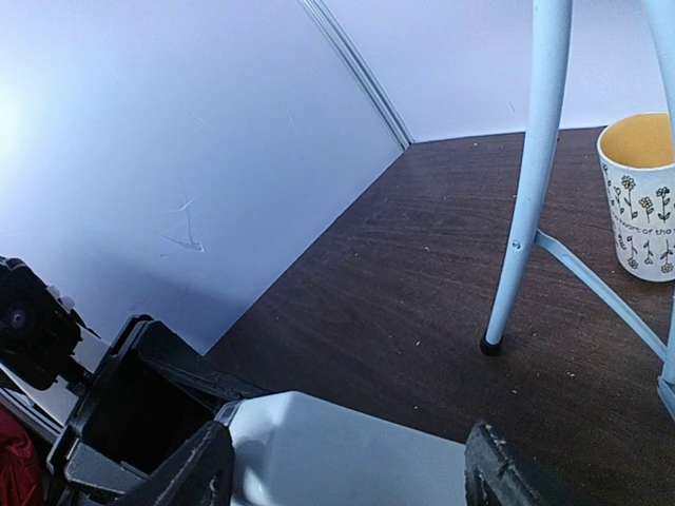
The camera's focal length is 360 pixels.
Say the depth of the spot at pixel 42,355. Roughly is fine. Tell me briefly. Answer: Looks like 109 mm.
Length of the straight line joining the spot at pixel 37,303 and the spot at pixel 266,375? Roughly is fine. Tell me briefly. Answer: About 380 mm apart.
What distance is the spot at pixel 266,375 from the camera at? Roughly is fine. Tell me briefly. Answer: Looks like 455 mm.
What is the true 3D distance from the spot at pixel 493,435 to the spot at pixel 42,355? Roughly is fine. Tell me briefly. Answer: About 167 mm apart.
Of the spot at pixel 561,289 and the spot at pixel 493,435, which is a longer way from the camera? Tell me briefly. Answer: The more distant is the spot at pixel 561,289.
The spot at pixel 180,17 farther than the spot at pixel 570,186 by? Roughly is fine. Tell me briefly. Answer: 160 mm.
